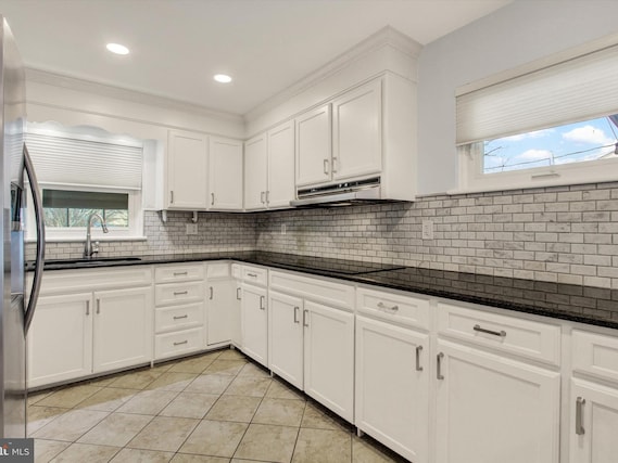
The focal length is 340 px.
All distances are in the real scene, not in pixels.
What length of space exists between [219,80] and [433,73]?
5.50 feet

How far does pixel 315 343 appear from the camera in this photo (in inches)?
87.0

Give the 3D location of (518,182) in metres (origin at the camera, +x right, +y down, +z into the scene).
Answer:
(1.15, -0.27, 1.84)

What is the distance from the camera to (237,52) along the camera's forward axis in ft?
7.70

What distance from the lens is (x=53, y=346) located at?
244 cm

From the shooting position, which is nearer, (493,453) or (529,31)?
(493,453)

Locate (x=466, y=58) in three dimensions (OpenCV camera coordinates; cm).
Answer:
(96, -106, 206)

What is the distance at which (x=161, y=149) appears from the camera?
10.5 feet

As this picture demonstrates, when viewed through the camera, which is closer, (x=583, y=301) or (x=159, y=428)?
(x=583, y=301)

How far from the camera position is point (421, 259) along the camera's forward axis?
7.44 ft

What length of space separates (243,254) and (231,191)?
70 centimetres

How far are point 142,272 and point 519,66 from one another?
301 cm

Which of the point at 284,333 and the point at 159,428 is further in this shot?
the point at 284,333

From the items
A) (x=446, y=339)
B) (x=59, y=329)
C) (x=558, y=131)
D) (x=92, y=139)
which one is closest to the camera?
(x=446, y=339)

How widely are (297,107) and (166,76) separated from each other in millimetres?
1076

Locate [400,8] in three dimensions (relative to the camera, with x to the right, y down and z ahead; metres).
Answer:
(0.51, -1.25, 1.87)

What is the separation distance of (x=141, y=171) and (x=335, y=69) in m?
2.17

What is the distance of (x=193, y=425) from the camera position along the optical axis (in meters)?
2.05

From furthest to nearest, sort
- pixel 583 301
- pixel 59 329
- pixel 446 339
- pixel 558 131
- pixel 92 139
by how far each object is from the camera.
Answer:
pixel 92 139
pixel 59 329
pixel 558 131
pixel 446 339
pixel 583 301

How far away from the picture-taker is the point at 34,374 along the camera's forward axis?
2.36 metres

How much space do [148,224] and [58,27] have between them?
1.77 metres

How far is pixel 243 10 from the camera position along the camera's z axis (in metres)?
1.90

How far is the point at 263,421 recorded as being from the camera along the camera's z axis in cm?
210
